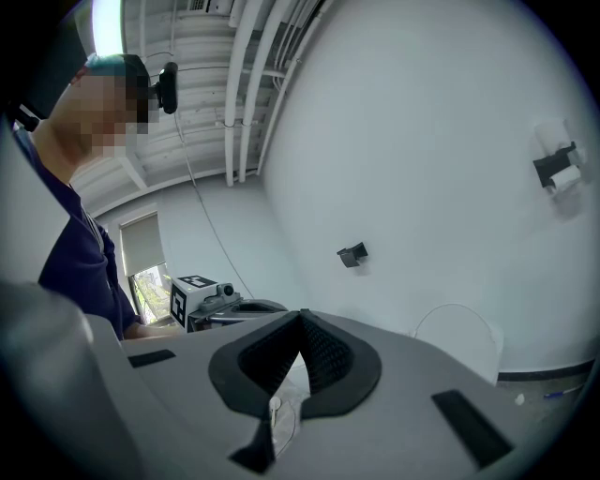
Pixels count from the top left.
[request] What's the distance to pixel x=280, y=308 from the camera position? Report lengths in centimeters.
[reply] 19.3 cm
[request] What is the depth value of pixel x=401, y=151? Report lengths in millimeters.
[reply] 500 mm
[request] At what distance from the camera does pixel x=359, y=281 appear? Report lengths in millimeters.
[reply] 1004 mm
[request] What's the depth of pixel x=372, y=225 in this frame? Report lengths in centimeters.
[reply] 77.7 cm
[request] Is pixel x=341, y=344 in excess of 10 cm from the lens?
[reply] no
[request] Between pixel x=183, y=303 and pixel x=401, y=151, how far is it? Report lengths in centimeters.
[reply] 86.9 cm
